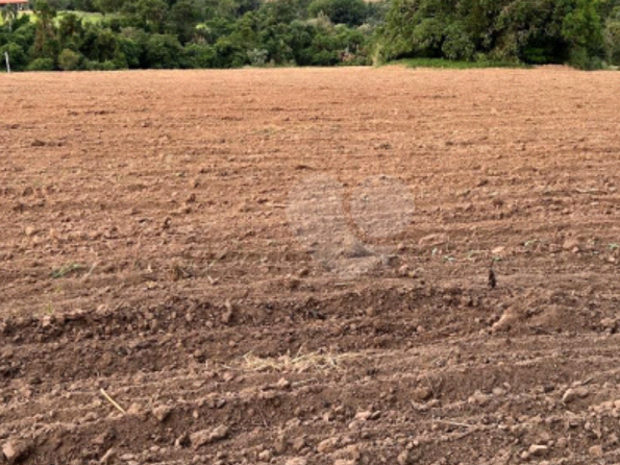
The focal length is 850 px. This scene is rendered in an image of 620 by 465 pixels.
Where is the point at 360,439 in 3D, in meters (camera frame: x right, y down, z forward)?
(0.20, 0.84, 3.49)

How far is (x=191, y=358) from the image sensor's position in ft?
13.7

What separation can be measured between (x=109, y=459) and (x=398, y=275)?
2.32 meters

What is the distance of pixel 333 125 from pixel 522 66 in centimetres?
1349

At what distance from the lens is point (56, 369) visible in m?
4.11

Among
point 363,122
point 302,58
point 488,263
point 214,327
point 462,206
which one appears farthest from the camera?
point 302,58

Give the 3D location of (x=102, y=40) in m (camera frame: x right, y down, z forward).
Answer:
(-7.38, -6.86, 30.78)

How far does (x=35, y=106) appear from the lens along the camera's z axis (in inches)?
459

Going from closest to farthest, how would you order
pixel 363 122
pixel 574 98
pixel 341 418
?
pixel 341 418 → pixel 363 122 → pixel 574 98

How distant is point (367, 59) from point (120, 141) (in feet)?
72.3

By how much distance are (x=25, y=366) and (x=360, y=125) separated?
6.99 metres

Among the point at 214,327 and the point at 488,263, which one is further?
the point at 488,263

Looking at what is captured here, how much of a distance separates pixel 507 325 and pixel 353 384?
41.4 inches

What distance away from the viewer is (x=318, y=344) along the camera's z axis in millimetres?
4350

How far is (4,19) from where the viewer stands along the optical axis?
125ft

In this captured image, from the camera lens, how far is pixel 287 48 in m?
38.0

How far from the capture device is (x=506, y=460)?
330 cm

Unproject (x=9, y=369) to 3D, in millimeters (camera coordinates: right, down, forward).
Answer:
(-1410, 645, 4094)

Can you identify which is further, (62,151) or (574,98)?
(574,98)

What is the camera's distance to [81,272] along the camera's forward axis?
16.9 ft

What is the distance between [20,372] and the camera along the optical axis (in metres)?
4.08

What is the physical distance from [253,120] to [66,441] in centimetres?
763

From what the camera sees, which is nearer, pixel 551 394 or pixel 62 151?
pixel 551 394
